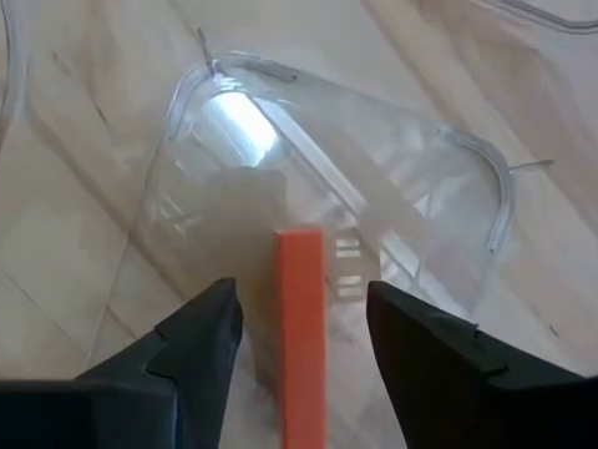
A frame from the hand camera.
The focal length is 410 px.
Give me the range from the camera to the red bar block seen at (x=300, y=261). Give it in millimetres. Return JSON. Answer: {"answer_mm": 140}
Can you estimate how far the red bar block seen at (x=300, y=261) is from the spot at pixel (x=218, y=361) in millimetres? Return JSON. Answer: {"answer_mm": 63}
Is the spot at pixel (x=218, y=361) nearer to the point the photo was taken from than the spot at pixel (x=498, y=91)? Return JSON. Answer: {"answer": true}
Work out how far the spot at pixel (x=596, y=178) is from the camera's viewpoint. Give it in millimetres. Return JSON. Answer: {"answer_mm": 182}
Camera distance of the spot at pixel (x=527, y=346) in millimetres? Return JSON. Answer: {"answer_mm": 182}
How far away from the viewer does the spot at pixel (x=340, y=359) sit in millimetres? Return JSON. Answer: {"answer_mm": 172}
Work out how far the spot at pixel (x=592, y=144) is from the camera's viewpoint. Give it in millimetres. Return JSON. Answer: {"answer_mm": 182}
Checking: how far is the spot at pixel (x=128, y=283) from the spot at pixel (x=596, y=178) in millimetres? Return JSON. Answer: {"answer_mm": 202}
